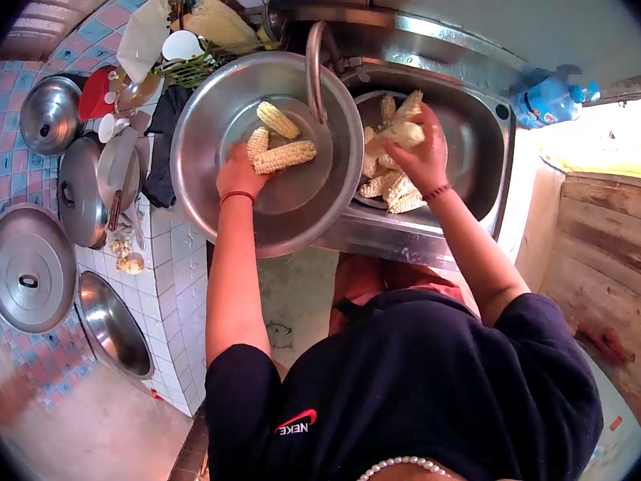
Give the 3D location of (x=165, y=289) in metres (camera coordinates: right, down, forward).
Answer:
(-0.531, 0.165, 0.714)

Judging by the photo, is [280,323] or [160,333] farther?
[280,323]

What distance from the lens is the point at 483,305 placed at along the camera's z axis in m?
0.332

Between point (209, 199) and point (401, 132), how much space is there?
411mm

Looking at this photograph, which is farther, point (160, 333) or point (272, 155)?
point (160, 333)

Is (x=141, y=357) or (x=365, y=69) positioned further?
(x=141, y=357)

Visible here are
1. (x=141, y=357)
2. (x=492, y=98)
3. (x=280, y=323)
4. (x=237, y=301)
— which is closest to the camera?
(x=237, y=301)

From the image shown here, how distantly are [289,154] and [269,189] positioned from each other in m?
0.142

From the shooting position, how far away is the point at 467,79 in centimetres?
39.2

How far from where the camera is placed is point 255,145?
1.521 feet

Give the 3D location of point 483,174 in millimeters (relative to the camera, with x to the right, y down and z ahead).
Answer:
(416, -170, 516)

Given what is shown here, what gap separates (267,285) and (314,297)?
0.342 m

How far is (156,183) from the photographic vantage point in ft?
1.826

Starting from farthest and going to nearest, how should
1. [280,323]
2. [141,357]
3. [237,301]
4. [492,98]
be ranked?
[280,323] → [141,357] → [492,98] → [237,301]

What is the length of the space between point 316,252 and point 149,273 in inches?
36.28

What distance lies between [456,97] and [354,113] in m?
0.415

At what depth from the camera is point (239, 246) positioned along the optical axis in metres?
0.379

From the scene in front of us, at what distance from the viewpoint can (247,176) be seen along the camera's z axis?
0.438 meters

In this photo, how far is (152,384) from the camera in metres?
0.797

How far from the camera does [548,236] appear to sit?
1.154 m

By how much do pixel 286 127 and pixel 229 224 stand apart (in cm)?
22.6

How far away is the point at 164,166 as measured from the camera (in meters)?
0.544

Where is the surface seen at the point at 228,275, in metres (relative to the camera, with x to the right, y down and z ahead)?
(-0.137, 0.052, 0.349)
